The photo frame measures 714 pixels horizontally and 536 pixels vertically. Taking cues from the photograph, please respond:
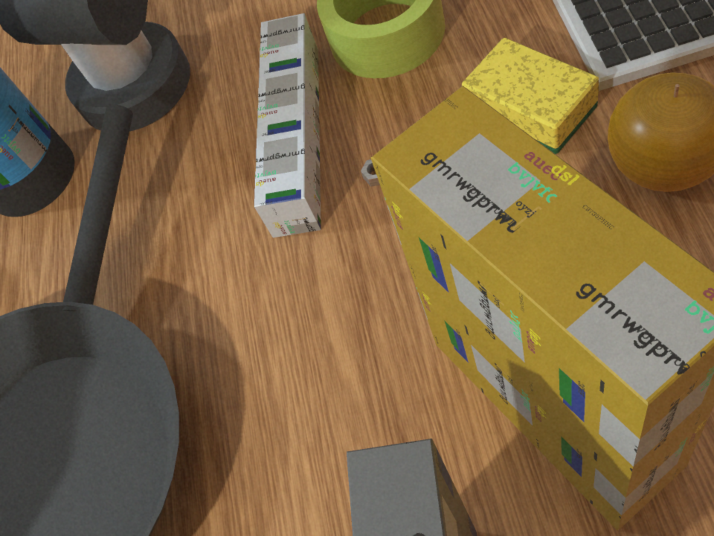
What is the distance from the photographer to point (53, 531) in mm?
546

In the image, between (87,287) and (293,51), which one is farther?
(293,51)

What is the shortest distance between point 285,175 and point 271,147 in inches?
1.23

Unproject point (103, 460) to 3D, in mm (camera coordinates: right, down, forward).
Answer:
(-181, 137, 564)

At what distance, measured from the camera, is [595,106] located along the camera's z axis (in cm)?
61.8

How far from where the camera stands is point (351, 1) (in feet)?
2.344

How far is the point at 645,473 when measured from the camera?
1.270 feet

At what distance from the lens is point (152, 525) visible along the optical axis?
48.8cm

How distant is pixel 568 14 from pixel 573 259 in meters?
0.406

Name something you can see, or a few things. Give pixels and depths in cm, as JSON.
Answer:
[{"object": "box", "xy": [555, 301], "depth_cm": 31.3}]

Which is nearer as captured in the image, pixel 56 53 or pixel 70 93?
pixel 70 93

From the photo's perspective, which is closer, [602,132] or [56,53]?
[602,132]

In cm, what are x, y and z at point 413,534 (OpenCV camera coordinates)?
(2.2, 10.5, 31.2)

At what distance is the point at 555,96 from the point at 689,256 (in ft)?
1.023

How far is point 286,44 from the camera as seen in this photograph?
0.671 m

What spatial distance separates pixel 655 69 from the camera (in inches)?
24.37

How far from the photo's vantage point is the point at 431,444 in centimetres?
32.8

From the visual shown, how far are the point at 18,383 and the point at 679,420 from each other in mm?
484
